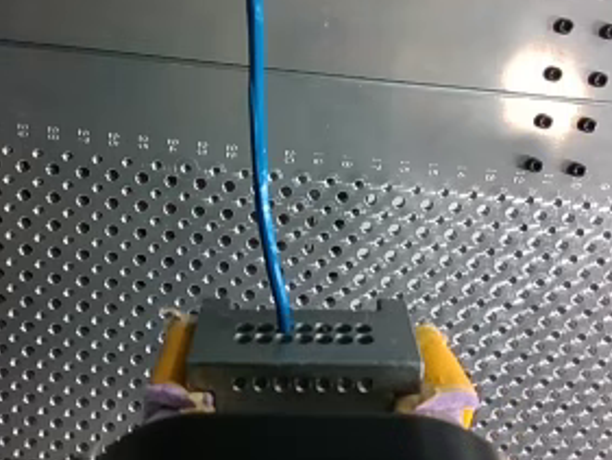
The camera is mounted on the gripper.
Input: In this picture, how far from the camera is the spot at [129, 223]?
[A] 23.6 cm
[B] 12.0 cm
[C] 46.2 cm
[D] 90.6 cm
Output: C
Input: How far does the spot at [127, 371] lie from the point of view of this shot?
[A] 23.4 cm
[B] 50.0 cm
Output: B
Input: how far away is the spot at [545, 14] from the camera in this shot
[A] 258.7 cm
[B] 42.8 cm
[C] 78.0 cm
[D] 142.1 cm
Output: B
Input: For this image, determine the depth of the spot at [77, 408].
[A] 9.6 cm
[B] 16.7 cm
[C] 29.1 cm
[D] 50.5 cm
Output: D
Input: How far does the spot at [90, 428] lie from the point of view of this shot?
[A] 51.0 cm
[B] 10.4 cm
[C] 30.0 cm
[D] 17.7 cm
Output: A
